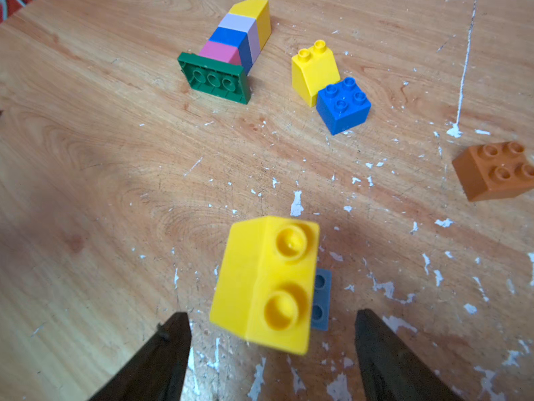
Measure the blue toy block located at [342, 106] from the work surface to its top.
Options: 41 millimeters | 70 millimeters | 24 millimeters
24 millimeters
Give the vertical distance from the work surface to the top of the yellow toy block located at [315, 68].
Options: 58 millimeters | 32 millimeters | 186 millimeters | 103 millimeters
32 millimeters
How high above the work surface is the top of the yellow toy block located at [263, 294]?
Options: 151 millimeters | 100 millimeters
100 millimeters
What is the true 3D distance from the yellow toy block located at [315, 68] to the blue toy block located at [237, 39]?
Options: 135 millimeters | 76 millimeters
76 millimeters
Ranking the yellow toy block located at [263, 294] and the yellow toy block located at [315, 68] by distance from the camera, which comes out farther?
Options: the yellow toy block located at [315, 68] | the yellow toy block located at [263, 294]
the yellow toy block located at [315, 68]
